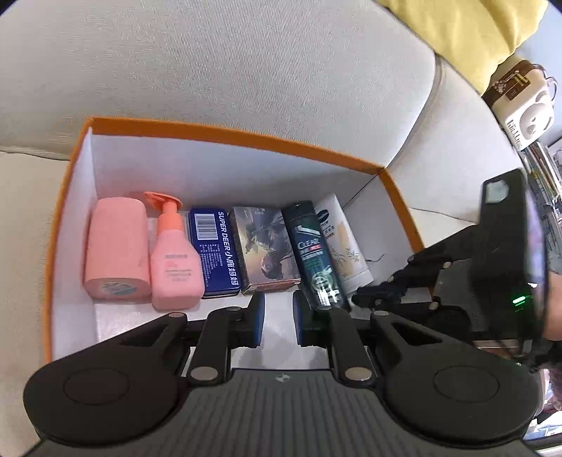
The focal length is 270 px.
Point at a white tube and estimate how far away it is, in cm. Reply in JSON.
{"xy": [342, 243], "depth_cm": 29.1}
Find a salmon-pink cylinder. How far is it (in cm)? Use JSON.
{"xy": [118, 250], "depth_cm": 16.7}
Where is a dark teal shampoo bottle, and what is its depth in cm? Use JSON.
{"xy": [314, 253], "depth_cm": 28.0}
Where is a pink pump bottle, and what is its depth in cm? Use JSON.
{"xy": [176, 260], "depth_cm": 19.6}
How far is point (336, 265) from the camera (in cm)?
28.9
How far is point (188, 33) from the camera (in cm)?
18.6
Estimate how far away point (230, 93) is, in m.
0.251
